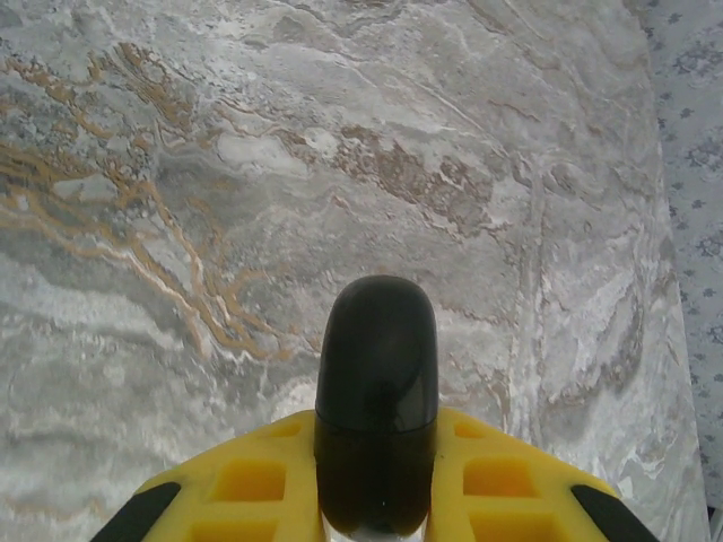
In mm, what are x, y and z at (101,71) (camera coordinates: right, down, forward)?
(-84, -63, 139)

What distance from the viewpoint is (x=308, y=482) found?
6.3cm

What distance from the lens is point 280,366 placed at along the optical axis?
0.573 ft

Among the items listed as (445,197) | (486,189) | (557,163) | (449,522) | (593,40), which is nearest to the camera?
(449,522)

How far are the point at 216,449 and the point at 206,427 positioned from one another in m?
0.093

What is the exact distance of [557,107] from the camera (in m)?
0.344

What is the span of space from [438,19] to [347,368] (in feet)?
0.814

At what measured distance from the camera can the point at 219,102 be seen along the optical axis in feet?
0.540

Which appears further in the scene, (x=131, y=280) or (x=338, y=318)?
(x=131, y=280)

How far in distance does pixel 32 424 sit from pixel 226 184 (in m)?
0.095

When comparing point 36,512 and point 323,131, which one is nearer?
point 36,512

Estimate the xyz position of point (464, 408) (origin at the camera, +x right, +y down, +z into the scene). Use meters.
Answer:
(0.055, 0.076, 0.248)

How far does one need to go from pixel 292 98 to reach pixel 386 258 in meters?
0.083

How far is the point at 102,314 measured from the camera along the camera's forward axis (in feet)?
0.445

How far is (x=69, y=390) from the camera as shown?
0.423 ft

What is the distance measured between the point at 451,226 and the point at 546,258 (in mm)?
108

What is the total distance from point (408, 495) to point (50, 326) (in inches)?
4.55

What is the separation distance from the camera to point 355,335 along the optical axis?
71 mm

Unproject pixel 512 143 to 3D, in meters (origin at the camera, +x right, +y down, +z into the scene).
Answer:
(0.097, -0.086, 0.297)

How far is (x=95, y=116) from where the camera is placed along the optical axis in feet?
0.450

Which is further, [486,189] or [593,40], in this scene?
[593,40]

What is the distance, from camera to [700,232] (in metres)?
0.566

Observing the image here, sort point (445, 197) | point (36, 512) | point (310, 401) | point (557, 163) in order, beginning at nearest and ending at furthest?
point (36, 512), point (310, 401), point (445, 197), point (557, 163)
